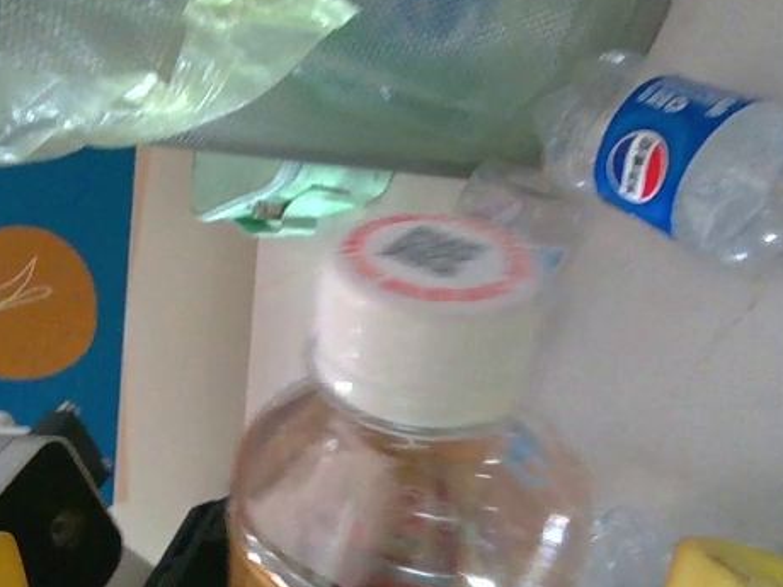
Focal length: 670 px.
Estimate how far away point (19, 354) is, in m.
0.695
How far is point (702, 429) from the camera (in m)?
0.283
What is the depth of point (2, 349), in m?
0.687
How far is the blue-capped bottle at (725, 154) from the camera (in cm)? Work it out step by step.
Actual size ≈ 5.5 cm
Opposite edges: (695, 247), (745, 97)
Size in pixels = √((745 − 695)² + (247 − 97)²) = 158 px
Depth = focal length × actual size ÷ size in pixels = 670 × 5.5 ÷ 158 = 23.3 cm
